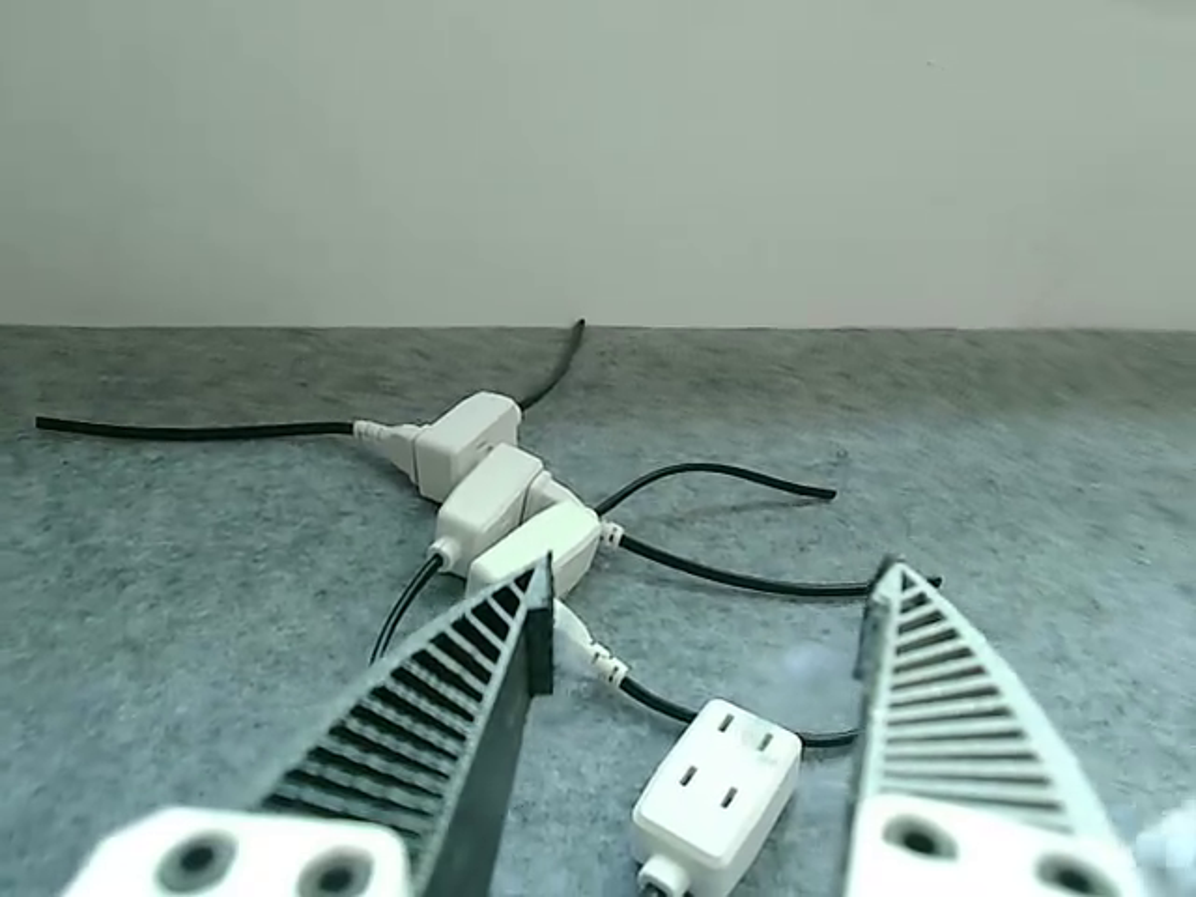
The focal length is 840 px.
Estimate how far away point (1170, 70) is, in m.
0.480
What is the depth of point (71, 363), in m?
0.394
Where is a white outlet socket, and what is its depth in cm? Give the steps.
Location: (720, 787)
Edge pixels: (654, 773), (766, 838)
Size in pixels = √((766 − 654)² + (838 − 773)²) = 129 px
Actual size ≈ 3.3 cm
Depth = focal length × actual size / size in pixels = 840 × 3.3 / 129 = 21.5 cm
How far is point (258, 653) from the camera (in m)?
0.266
